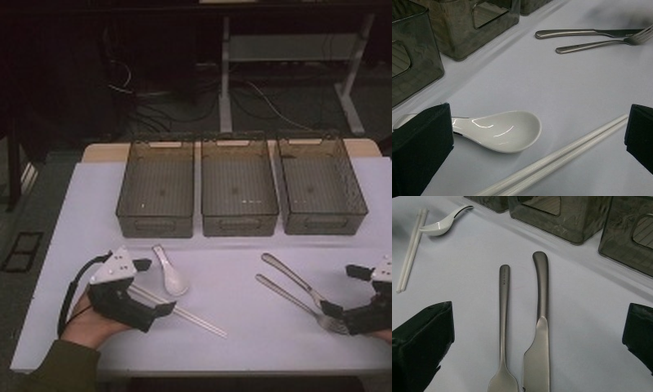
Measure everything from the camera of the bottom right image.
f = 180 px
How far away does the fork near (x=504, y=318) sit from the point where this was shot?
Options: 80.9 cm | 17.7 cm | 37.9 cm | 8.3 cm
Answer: 17.7 cm
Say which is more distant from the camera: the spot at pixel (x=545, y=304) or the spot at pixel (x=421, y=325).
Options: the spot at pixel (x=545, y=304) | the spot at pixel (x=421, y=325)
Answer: the spot at pixel (x=545, y=304)
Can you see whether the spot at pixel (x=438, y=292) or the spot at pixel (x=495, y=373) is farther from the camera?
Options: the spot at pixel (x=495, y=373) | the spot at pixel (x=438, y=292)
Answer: the spot at pixel (x=438, y=292)
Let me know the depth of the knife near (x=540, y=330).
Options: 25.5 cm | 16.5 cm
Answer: 16.5 cm
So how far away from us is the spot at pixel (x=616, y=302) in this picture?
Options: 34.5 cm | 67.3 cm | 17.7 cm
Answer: 17.7 cm
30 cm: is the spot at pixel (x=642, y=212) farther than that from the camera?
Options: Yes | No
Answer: No
